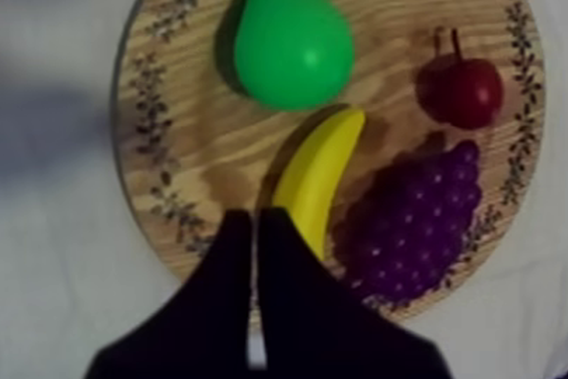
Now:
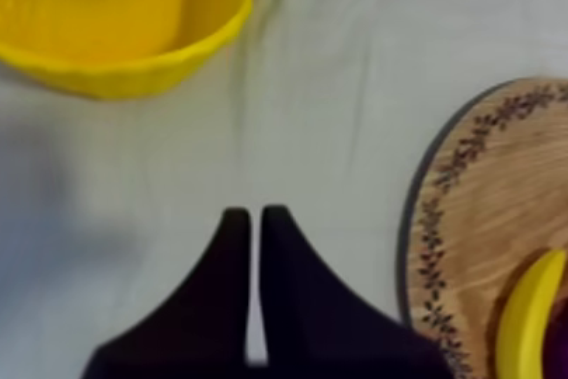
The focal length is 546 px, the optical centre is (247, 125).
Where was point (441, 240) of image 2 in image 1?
[165, 106]
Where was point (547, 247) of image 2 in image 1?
[341, 104]
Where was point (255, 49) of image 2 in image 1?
out of view
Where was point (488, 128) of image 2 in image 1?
out of view
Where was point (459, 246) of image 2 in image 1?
[195, 111]
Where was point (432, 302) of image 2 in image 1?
[162, 188]
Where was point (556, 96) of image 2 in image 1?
out of view
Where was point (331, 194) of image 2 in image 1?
[15, 60]
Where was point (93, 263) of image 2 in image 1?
out of view
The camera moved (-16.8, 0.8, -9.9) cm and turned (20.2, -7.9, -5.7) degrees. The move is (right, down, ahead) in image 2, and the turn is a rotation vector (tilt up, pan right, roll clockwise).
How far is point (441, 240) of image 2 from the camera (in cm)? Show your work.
Match in image 1: (165, 106)
Lens distortion: too large to triangulate
Depth ≈ 41.9 cm
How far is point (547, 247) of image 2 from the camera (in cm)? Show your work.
Match in image 1: (341, 104)
Lens distortion: too large to triangulate
Depth ≈ 43.6 cm
